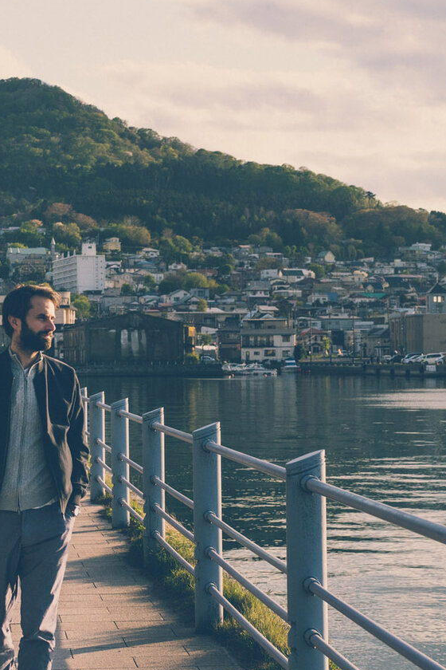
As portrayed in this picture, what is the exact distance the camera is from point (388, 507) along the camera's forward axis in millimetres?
3828

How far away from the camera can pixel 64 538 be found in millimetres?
4473

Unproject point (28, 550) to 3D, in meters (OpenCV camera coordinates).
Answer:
(-0.77, 0.85, 4.39)

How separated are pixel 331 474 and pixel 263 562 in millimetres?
12272

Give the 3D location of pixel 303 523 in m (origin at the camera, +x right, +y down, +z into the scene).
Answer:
(0.32, 0.74, 4.41)

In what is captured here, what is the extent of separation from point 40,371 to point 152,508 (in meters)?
4.04

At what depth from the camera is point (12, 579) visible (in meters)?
4.46

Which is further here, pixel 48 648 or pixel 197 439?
pixel 197 439

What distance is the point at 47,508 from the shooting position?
4.40 meters

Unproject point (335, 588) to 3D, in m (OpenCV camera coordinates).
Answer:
(1.34, 3.00, 13.29)

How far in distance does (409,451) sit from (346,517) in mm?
15279

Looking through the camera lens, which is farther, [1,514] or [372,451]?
[372,451]

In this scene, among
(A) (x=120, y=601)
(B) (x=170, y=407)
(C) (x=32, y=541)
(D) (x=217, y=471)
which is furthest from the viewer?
(B) (x=170, y=407)

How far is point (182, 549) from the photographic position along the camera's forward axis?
9.26 meters

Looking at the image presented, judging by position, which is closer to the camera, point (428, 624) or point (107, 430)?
point (428, 624)

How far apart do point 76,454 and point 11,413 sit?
37 cm

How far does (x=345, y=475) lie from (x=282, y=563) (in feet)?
73.1

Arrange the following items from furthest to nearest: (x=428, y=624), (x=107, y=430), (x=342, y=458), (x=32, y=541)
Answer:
(x=107, y=430), (x=342, y=458), (x=428, y=624), (x=32, y=541)

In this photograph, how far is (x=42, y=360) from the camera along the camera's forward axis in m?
4.53

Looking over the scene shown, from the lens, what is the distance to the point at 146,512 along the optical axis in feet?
28.0

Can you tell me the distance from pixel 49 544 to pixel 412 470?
2567cm

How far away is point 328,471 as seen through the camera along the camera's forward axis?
2822 centimetres

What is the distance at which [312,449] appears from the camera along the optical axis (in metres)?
33.7
